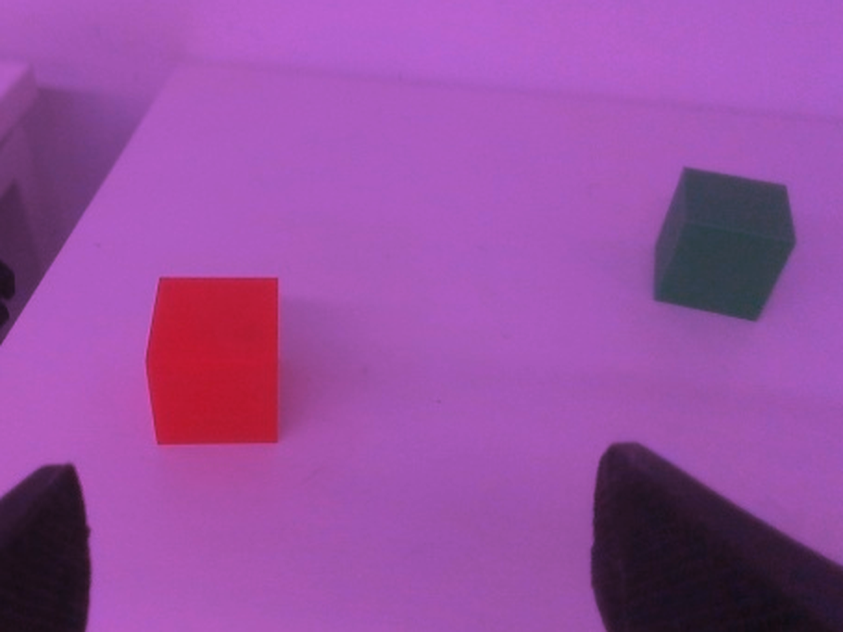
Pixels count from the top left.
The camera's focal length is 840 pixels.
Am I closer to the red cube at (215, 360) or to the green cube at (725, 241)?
Pretty sure it's the red cube.

